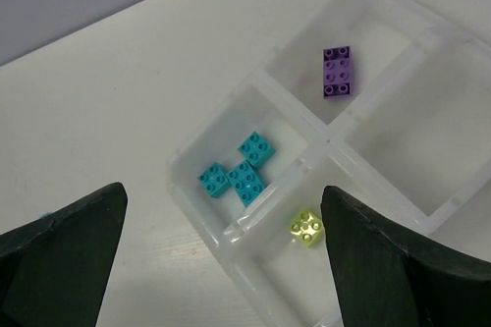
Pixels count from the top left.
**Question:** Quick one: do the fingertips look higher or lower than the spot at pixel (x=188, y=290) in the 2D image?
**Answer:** Higher

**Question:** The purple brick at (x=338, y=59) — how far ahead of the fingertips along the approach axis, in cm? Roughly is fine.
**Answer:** 28 cm

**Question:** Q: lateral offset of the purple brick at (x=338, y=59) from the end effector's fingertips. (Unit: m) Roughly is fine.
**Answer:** Right by 0.12 m

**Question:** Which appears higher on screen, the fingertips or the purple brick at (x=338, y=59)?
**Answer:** The purple brick at (x=338, y=59)

